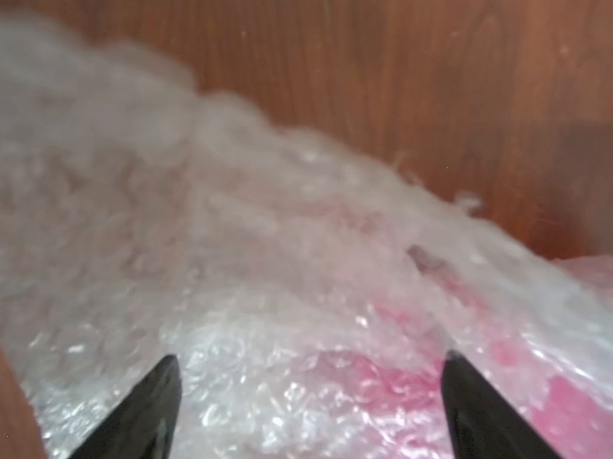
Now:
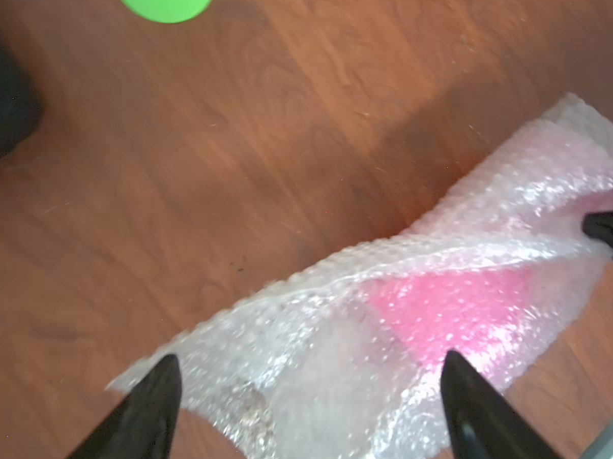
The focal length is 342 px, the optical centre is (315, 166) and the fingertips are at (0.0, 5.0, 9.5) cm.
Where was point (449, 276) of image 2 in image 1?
[578, 398]
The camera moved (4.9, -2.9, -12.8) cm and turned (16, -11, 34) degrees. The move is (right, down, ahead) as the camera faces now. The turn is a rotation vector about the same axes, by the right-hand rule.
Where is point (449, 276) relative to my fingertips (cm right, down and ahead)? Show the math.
Match in image 1: (578, 398)
Lens distortion: small
Without the rotation = (578, 398) rotated by (-16, 11, -34) degrees = (958, 322)
Shift in x = 958 - 449 = 509 px
Pixels from centre = 958 - 315 = 643 px
Depth = (focal length · move right - pixels from centre · move ahead) / shift = (342 · 4.9 - 643 · (-12.8)) / 509 = (1675.8 - (-8230.4)) / 509 = 9906.2 / 509 = 19.5 cm
Right of the camera ≈ 7.6 cm
Down from the camera ≈ 5.9 cm
From the fingertips = (right, down, depth) - fingertips = (7.6, 5.9, 19.5) - (0.0, 5.0, 9.5) = (7.6, 0.9, 10.0) cm
Would closing now pinch that exact spot? no
